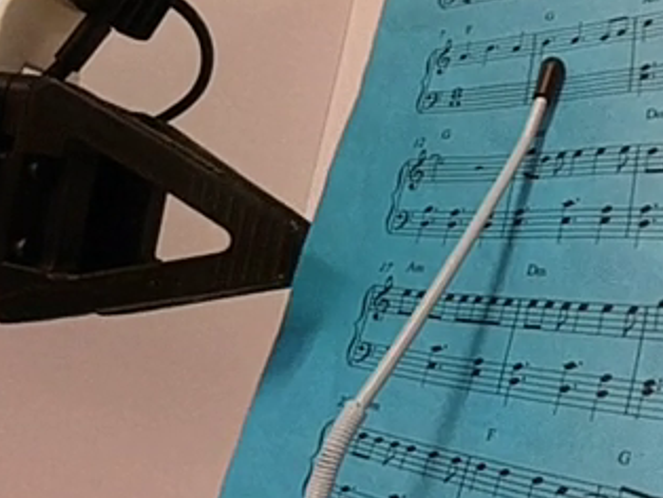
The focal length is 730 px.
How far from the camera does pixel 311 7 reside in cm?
72.1

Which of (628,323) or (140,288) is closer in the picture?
(628,323)

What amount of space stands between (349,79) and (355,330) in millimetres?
595

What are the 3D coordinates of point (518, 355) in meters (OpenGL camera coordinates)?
(0.040, -0.023, -0.152)

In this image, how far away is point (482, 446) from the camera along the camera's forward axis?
14.9cm

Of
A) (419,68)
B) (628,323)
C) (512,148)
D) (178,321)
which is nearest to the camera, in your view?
(628,323)

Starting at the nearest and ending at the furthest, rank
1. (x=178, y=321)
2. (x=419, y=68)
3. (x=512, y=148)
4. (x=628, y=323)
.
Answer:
(x=628, y=323)
(x=512, y=148)
(x=419, y=68)
(x=178, y=321)

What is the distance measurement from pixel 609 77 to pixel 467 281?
0.059 metres

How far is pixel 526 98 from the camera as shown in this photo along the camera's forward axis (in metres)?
0.174

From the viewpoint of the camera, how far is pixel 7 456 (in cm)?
54.4

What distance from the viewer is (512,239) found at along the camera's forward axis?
0.164 meters

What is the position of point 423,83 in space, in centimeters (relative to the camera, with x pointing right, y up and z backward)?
(2.6, 4.6, -19.9)

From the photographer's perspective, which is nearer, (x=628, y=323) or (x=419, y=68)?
(x=628, y=323)

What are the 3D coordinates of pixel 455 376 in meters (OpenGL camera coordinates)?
(0.028, -0.028, -0.160)

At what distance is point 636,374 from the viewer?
0.438 feet

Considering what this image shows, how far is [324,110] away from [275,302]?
0.668ft

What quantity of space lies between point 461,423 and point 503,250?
4.0cm

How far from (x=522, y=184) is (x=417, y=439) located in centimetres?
6.3

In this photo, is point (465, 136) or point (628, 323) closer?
point (628, 323)

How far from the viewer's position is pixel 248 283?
0.574 feet

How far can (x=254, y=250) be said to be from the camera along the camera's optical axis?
174 millimetres

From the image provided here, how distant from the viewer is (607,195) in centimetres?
15.2

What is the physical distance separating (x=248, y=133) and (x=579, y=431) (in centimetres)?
57.8
